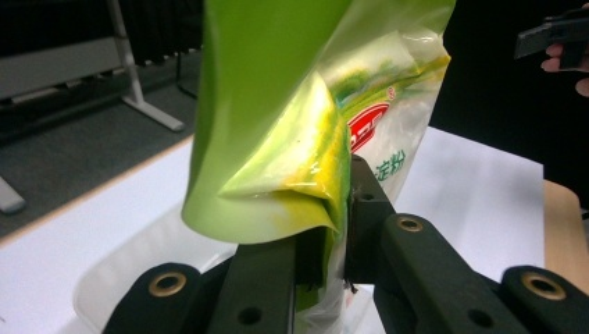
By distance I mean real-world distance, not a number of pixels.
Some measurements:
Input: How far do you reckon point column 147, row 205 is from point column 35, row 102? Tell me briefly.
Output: I get 1.91 m.
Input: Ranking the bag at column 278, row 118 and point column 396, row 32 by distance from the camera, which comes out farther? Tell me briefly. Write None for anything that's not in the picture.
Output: The more distant is point column 396, row 32.
